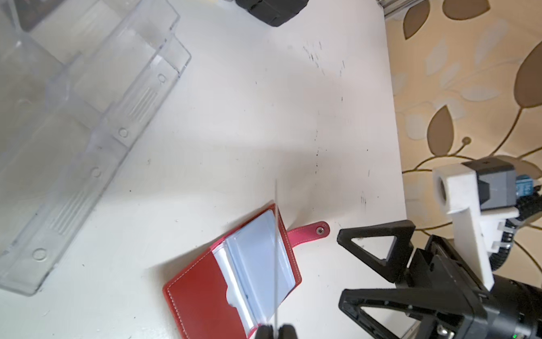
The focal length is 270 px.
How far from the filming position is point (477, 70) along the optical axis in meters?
0.59

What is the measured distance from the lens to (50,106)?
193 millimetres

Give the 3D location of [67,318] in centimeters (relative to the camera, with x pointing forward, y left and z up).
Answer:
(18.0, 13.8, -9.5)

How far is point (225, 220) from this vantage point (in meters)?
0.28

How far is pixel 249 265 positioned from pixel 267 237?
3.8 cm

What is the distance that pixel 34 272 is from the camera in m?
0.17

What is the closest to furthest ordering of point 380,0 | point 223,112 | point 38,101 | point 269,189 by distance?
point 38,101 < point 223,112 < point 269,189 < point 380,0

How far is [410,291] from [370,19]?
59.0 centimetres

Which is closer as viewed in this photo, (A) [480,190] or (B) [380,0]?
(A) [480,190]

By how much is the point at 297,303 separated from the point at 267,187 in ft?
0.47

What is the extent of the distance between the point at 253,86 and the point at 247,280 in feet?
0.69

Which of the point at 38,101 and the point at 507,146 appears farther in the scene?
the point at 507,146

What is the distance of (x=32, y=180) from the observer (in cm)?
18.0

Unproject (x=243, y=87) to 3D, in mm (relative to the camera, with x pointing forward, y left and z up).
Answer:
(323, 32, 89)

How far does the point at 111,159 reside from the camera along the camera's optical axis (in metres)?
0.21

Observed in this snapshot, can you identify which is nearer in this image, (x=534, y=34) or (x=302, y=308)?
(x=302, y=308)

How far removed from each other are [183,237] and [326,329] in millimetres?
250

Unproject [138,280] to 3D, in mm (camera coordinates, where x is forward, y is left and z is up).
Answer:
(213, 106, -84)

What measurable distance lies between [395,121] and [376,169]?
6.73 inches

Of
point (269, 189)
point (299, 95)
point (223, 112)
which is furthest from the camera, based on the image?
point (299, 95)

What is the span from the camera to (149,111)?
0.24 meters

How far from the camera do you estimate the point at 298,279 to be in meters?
0.33

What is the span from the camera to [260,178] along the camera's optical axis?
321 millimetres
